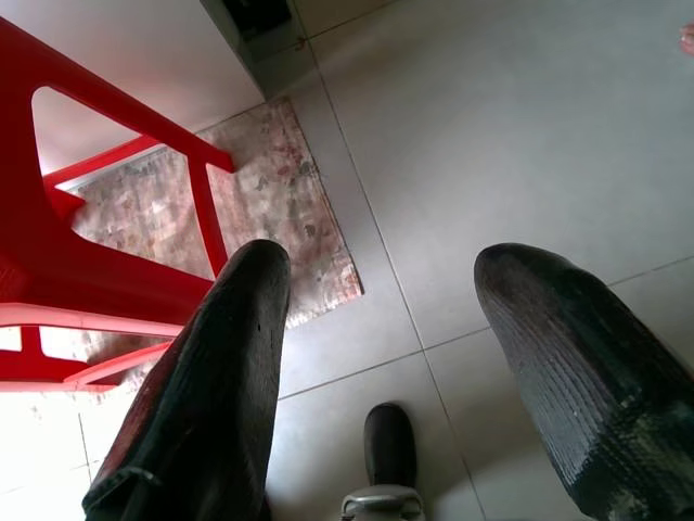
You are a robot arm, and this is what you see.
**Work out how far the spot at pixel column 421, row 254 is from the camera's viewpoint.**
0.681 meters

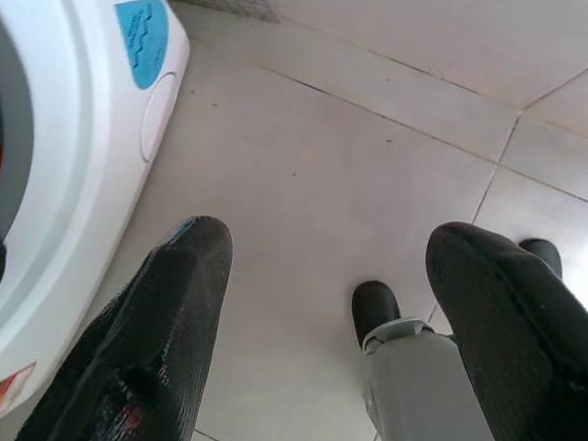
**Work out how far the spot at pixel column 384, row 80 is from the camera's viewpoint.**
0.646 meters

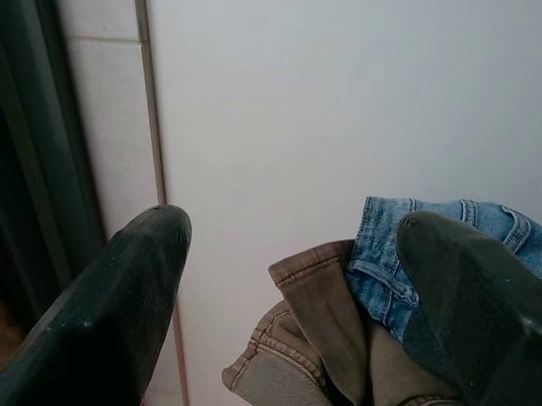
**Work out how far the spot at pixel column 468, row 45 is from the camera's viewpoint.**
0.349 meters

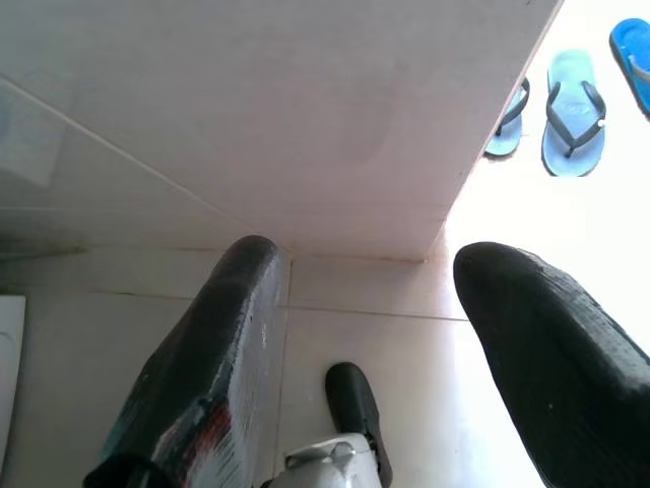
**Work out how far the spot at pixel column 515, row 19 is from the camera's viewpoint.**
0.141 meters

